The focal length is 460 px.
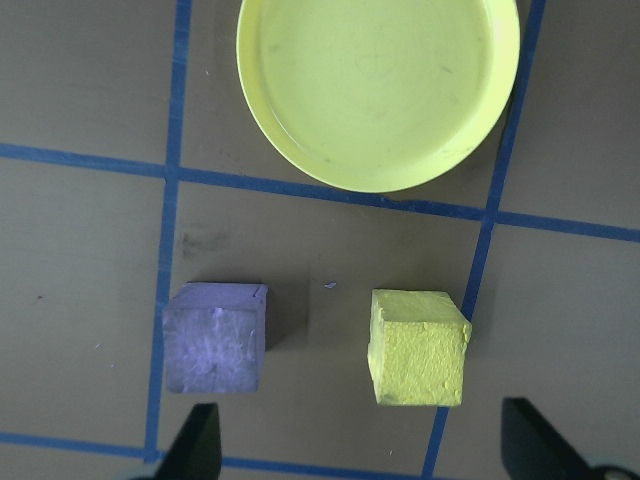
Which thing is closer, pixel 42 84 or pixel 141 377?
pixel 42 84

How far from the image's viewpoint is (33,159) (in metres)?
0.328

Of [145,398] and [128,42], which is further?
[145,398]

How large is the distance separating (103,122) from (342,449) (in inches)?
12.59

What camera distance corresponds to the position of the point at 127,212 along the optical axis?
0.339 meters

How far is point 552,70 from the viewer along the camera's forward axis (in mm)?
324

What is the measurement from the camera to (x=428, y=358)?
30.6cm

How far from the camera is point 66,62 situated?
0.313 meters

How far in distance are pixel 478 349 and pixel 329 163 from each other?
0.194 meters

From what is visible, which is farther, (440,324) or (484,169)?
(484,169)

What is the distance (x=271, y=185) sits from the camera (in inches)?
13.30

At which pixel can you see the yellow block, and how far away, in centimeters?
[419,346], 30.4 centimeters

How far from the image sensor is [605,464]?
40.7 cm

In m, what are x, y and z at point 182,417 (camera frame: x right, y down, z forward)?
(-0.117, 0.147, 0.382)

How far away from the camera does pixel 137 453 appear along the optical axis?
1.276ft

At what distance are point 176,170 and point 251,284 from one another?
0.101m

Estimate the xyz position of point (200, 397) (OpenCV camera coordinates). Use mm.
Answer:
(-101, 130, 378)

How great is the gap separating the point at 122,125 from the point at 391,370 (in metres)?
0.251
